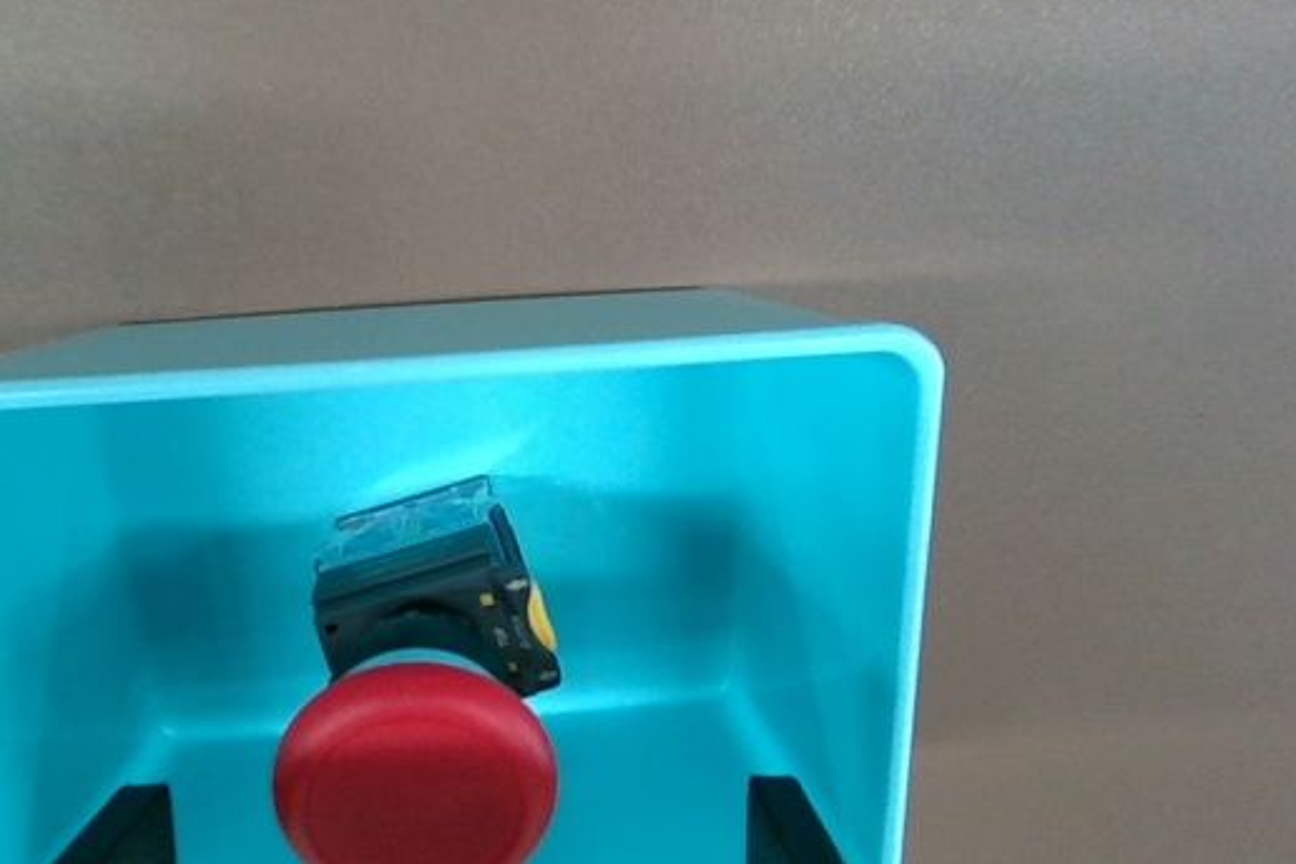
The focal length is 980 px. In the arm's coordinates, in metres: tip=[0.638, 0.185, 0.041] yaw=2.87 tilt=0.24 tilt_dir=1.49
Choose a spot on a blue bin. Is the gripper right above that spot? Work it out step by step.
Blue bin: at (71, 531)
Going straight down, the gripper lands at: (468, 648)
Gap right in the picture: about -0.071 m
Gap up in the picture: about 0.039 m
Picture right, in the arm's axes = (cos(yaw), sin(yaw)) = (cos(2.87), sin(2.87)) = (-0.963, 0.268)
Picture up, in the arm's axes = (-sin(yaw), cos(yaw)) = (-0.268, -0.963)
Move = gap right * picture right + gap up * picture up = -0.071 * (-0.963, 0.268) + 0.039 * (-0.268, -0.963) = (0.058, -0.057) m
New position = tip + move = (0.638, 0.185) + (0.058, -0.057) = (0.696, 0.128) m
Length of the move = sqrt(0.058^2 + (-0.057)^2) = 0.081 m
Lined up (within 0.02 m)? 0.081 >= 0.02, so no
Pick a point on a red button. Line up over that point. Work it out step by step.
Red button: at (415, 774)
Going straight down, the gripper lands at: (468, 648)
Gap right in the picture: about -0.005 m
Gap up in the picture: about 0.030 m, after correcting for the viewing angle (in raw pixels, the point is below the landing spot)
Picture right, in the arm's axes = (cos(yaw), sin(yaw)) = (cos(2.87), sin(2.87)) = (-0.963, 0.268)
Picture up, in the arm's axes = (-sin(yaw), cos(yaw)) = (-0.268, -0.963)
Move = gap right * picture right + gap up * picture up = -0.005 * (-0.963, 0.268) + 0.030 * (-0.268, -0.963) = (-0.003, -0.030) m
New position = tip + move = (0.638, 0.185) + (-0.003, -0.030) = (0.635, 0.155) m
Length of the move = sqrt((-0.003)^2 + (-0.030)^2) = 0.030 m
Lined up before the move (within 0.02 m)? 0.030 >= 0.02, so no
